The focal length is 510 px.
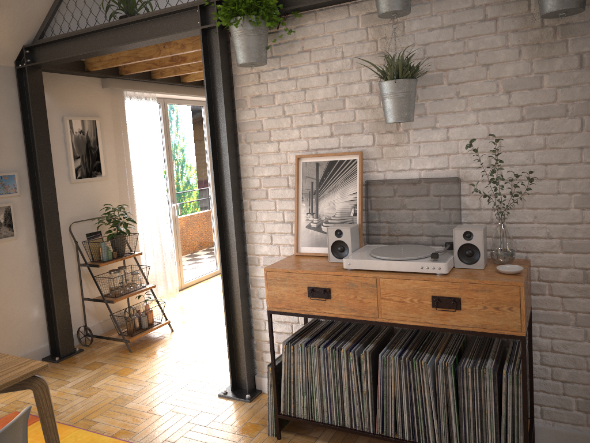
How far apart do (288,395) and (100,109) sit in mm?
3297

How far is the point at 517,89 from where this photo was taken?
2.45 m

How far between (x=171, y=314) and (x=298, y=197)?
278cm

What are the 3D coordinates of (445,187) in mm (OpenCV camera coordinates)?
(782, -65, 2650)

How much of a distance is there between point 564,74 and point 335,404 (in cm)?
195

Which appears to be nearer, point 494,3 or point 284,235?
point 494,3

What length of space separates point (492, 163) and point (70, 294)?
365 cm

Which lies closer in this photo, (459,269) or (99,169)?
(459,269)

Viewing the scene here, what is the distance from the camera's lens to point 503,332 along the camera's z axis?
2.18 m

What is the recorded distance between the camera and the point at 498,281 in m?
2.16

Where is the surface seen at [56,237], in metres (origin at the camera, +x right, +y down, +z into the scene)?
(-1.94, 0.30, 4.15)

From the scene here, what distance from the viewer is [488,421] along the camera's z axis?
2262 millimetres

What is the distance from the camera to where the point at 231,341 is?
3376mm

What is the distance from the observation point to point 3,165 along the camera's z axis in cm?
394

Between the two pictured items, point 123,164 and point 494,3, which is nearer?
point 494,3

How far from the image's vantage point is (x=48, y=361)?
163 inches

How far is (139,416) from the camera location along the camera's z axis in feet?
10.4

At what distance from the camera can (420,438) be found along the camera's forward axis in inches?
95.4

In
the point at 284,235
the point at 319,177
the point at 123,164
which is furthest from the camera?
the point at 123,164

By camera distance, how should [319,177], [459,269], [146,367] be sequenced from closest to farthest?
[459,269] → [319,177] → [146,367]

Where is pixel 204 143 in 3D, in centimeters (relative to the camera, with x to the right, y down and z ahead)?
(-116, -72, 650)

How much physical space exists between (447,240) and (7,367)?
212 centimetres

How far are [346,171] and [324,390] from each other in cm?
117
